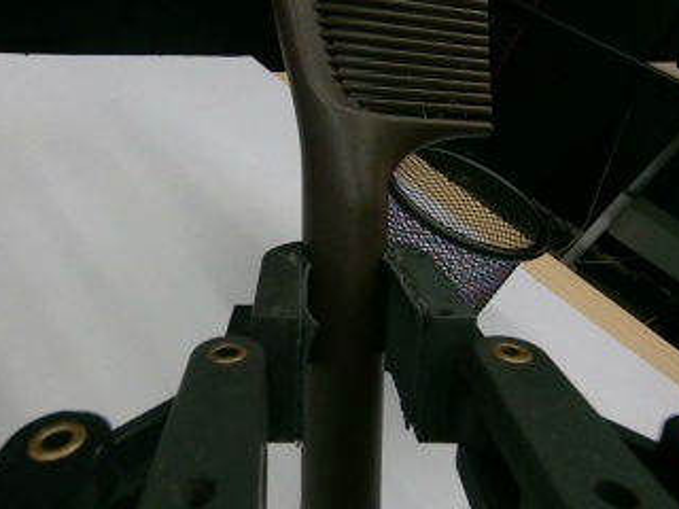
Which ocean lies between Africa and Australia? The Indian Ocean lies between Africa and Australia.
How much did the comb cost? I can't tell the comb's price from a photo.
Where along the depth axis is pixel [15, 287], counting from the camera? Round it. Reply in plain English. Approximately 0.21 m.
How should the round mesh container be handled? Gently, without denting the mesh.
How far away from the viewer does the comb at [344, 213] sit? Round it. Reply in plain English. Depth: 0.09 m.
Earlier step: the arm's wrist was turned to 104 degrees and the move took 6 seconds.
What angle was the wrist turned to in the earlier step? The wrist was turned to 104 degrees.
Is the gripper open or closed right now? The gripper is closed around a dark handle.
